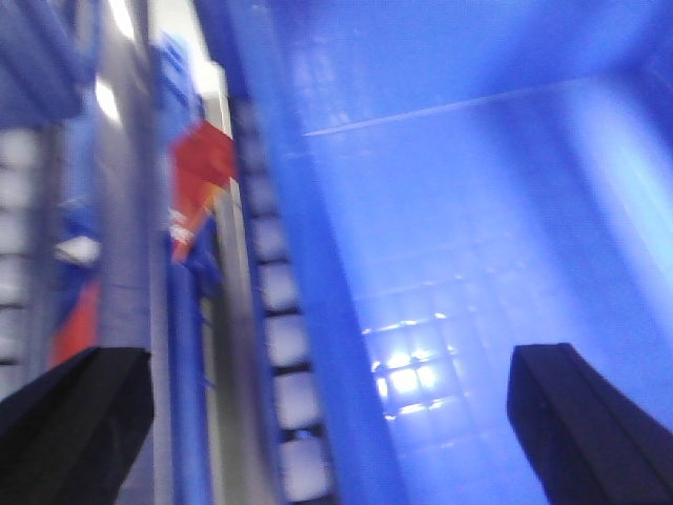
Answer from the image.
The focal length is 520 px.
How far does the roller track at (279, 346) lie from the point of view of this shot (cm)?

about 31.7 centimeters

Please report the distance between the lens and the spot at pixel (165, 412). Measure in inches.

about 12.1 inches

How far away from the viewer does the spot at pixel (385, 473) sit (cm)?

about 20.0 centimeters

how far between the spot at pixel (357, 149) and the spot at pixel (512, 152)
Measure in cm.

about 11.3 centimeters

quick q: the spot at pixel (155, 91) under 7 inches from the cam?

no

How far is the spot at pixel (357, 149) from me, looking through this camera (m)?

about 0.388 meters

